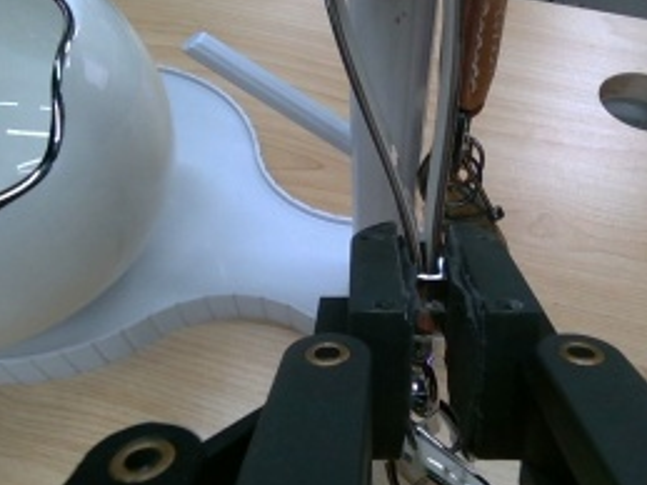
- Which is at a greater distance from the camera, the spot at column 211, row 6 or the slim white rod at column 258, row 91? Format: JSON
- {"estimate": "spot at column 211, row 6"}
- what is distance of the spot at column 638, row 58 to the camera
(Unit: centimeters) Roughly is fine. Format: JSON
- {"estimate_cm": 30}
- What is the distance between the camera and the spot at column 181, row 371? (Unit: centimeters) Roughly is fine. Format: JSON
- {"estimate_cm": 20}
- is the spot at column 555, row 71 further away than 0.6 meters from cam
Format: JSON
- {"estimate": false}
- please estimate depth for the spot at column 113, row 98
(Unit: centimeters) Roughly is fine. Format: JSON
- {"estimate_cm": 15}
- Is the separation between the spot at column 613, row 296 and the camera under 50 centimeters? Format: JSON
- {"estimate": true}
